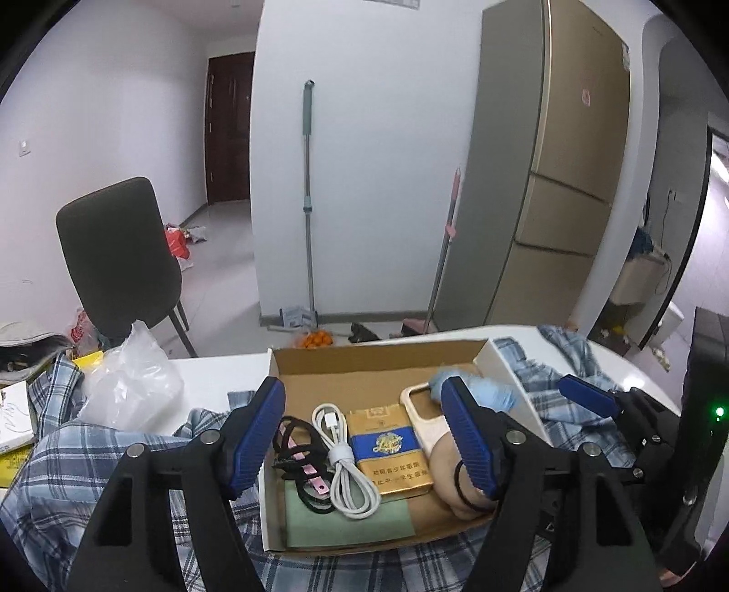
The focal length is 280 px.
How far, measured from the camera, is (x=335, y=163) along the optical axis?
3.398 feet

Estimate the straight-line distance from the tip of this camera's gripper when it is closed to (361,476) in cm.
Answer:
9.9

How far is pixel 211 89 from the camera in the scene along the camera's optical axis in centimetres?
234.5

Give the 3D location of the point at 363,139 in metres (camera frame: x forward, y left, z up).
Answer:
(0.995, 0.002, 0.684)

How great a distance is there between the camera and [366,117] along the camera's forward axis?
94.2 cm

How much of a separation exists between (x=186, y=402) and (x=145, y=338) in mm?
87

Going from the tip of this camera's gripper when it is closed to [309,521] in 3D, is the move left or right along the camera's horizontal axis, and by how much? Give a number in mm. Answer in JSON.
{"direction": "left", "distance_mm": 40}

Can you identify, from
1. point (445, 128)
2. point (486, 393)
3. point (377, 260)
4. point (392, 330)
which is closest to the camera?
point (486, 393)

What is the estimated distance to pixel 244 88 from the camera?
8.038 ft

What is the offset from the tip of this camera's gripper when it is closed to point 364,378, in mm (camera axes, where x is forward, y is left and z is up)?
(152, 0, -38)

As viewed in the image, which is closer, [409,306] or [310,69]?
[310,69]

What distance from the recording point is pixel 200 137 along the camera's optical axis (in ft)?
8.57

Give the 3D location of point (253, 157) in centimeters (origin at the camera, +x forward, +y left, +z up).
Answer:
(95.7, 45.0, 60.9)

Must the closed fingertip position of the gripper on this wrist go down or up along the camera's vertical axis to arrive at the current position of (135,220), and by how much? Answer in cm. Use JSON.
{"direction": "up", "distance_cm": 28.5}

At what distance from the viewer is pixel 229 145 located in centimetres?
286.5

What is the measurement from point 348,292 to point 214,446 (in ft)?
4.43

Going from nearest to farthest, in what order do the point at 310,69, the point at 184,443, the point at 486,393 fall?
the point at 184,443 → the point at 486,393 → the point at 310,69

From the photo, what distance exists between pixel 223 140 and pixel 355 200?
2980mm

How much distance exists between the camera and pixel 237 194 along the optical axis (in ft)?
10.79

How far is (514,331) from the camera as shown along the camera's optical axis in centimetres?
39.7

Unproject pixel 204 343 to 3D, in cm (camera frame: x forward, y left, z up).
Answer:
(130.9, 85.0, -18.9)

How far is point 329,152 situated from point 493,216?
27.41 inches

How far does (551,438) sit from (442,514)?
157 millimetres

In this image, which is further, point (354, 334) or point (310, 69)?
point (354, 334)

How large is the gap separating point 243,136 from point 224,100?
615mm

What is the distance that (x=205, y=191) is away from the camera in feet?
10.26

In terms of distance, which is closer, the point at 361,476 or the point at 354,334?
the point at 361,476
